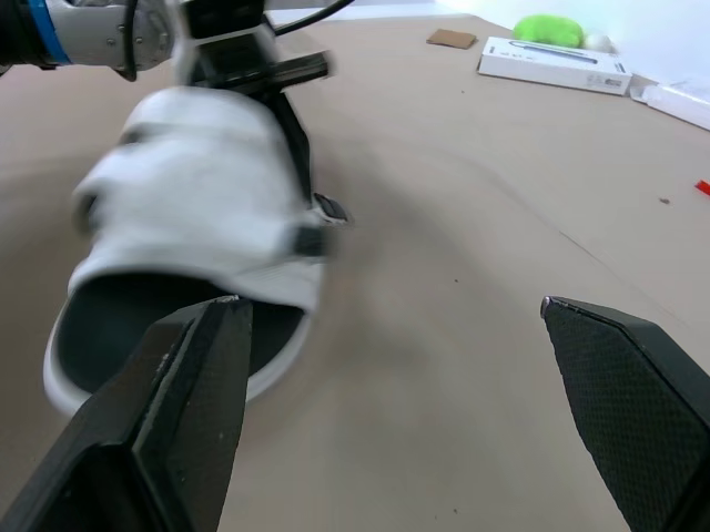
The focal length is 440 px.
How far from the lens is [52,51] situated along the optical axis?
11.52 inches

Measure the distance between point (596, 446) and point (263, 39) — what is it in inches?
9.89

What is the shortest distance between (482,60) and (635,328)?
0.597m

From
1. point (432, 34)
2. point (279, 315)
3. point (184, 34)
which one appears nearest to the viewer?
point (279, 315)

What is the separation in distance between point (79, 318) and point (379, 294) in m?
0.145

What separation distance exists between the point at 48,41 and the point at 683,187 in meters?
0.514

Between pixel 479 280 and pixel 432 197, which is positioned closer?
pixel 479 280

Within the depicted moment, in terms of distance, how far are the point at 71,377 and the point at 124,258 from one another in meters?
0.049

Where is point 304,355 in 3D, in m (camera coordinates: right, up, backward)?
(-0.025, -0.045, -0.210)

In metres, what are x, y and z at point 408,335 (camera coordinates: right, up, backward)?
(0.027, -0.037, -0.224)

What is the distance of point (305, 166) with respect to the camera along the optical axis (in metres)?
0.230

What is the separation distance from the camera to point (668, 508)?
61 mm

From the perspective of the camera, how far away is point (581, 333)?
0.282ft

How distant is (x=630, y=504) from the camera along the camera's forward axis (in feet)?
0.229

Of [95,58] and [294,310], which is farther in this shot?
[95,58]

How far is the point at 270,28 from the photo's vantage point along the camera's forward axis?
255 mm

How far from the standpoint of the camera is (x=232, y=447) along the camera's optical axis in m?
0.080

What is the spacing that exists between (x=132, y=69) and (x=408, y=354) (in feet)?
0.907

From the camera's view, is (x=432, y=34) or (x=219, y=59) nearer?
(x=219, y=59)

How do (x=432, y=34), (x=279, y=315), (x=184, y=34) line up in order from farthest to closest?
(x=432, y=34)
(x=184, y=34)
(x=279, y=315)

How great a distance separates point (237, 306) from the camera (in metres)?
0.089

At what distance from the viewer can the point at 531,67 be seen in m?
0.581

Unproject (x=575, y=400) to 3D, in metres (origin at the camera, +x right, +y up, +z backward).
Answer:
(0.045, -0.028, -0.088)
